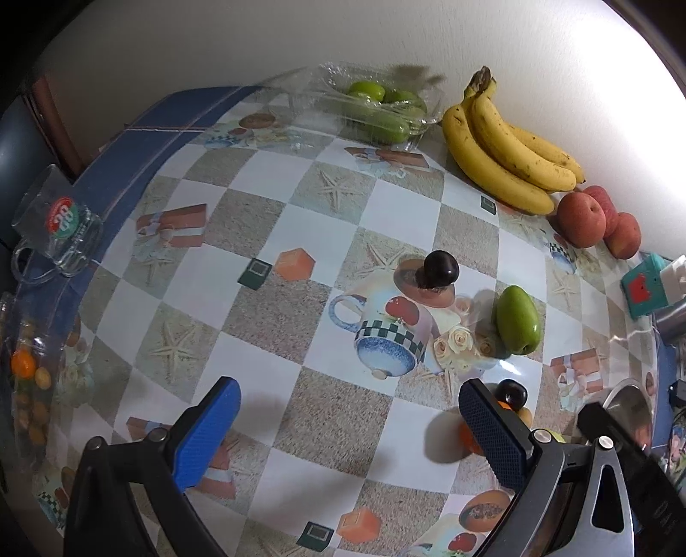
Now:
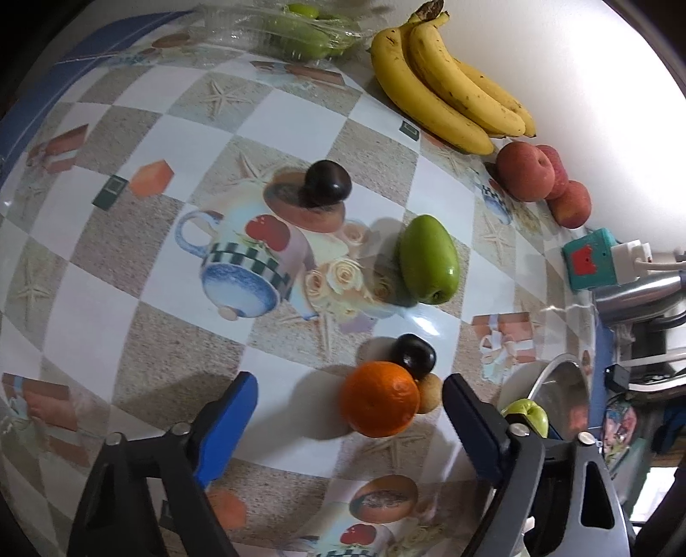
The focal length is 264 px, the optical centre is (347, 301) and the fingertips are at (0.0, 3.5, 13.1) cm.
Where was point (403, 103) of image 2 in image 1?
[479, 180]
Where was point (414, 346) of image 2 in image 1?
[512, 388]
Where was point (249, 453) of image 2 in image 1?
[391, 478]
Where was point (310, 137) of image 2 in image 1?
[417, 225]
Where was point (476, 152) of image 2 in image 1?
[541, 213]
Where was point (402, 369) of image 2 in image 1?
[505, 405]
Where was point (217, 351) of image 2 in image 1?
[372, 402]
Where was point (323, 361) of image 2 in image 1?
[448, 404]
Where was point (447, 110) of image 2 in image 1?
[514, 181]
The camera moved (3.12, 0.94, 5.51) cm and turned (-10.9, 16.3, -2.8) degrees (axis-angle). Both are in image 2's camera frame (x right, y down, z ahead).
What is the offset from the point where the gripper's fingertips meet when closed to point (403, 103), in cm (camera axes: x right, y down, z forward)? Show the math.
Same point in image 1: (479, 180)
Lens distortion: too large to triangulate
Depth by eye ≈ 19.1 cm
Right of the camera ≈ 5.3 cm
Down from the camera ≈ -18.6 cm
From the fingertips = (right, down, depth) - fingertips = (5.3, -18.6, 19.1) - (0.0, 3.5, 13.1) = (5.3, -22.1, 6.0) cm
Would closing now pinch that exact spot? no
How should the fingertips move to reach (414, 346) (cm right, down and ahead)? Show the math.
Same point in image 1: (512, 388)
Lens distortion: too large to triangulate
Depth by eye ≈ 13.8 cm
Right of the camera = (x - centre x) × depth / focal length = (414 - 347) × 13.8 / 264 = 3.5 cm
Down from the camera = (y - centre y) × depth / focal length = (346 - 301) × 13.8 / 264 = 2.4 cm
From the fingertips = (right, down, depth) - fingertips = (3.5, 2.4, 13.8) - (0.0, 3.5, 13.1) = (3.5, -1.1, 0.7) cm
Would closing now pinch that exact spot? maybe
